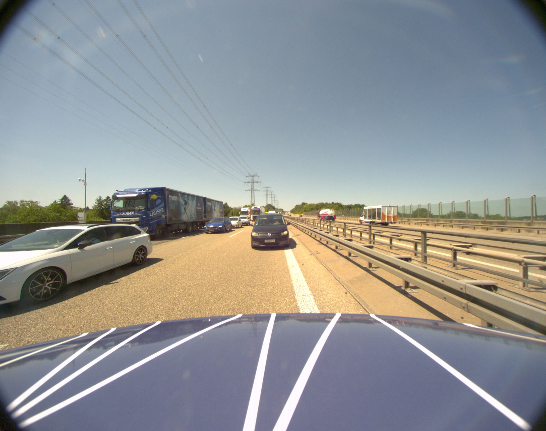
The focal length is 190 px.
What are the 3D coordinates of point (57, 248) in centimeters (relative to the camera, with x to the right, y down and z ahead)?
(-559, 80, 494)

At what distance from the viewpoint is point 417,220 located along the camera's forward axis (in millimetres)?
32319

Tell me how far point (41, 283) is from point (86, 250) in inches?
35.4

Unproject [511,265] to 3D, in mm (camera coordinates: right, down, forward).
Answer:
(4758, 960, 3845)

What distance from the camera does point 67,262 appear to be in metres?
4.09

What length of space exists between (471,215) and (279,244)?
94.3 ft

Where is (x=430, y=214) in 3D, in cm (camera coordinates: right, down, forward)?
(2428, -45, 2968)

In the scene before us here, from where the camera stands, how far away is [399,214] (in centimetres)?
2501

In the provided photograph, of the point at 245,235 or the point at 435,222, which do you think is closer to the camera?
the point at 245,235

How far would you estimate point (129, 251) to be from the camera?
19.2 feet

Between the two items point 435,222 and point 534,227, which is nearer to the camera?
point 534,227

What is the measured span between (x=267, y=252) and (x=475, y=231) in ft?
84.7

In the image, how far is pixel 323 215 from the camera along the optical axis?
6193cm

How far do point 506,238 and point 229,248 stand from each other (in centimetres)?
2026

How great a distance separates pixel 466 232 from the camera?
1970 centimetres

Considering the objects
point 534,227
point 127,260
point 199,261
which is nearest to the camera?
point 127,260

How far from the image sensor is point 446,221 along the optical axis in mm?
26826

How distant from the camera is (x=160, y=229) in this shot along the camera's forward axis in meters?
14.1

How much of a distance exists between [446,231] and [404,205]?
17.4 ft

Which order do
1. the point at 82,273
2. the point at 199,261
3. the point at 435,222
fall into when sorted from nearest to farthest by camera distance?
the point at 82,273 < the point at 199,261 < the point at 435,222

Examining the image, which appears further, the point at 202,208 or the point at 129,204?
the point at 202,208

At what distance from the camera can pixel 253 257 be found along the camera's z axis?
764 centimetres

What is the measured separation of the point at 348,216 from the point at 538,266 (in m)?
63.3
